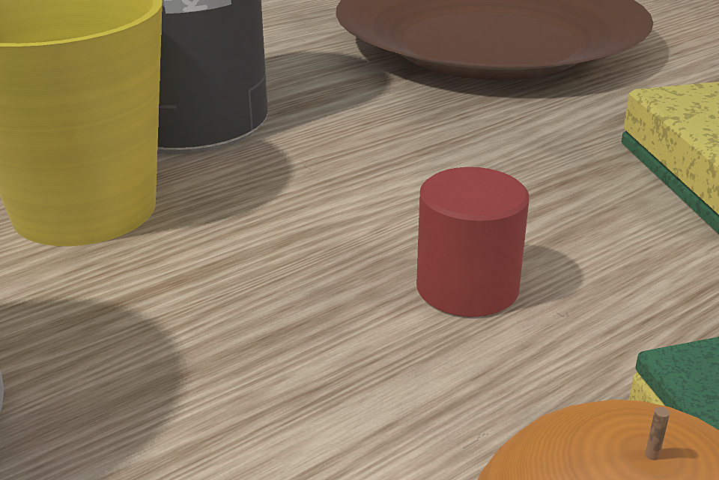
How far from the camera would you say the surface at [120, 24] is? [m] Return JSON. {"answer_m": 0.350}
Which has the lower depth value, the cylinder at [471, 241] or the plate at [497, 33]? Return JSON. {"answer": "cylinder"}
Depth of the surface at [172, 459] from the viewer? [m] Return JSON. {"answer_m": 0.243}
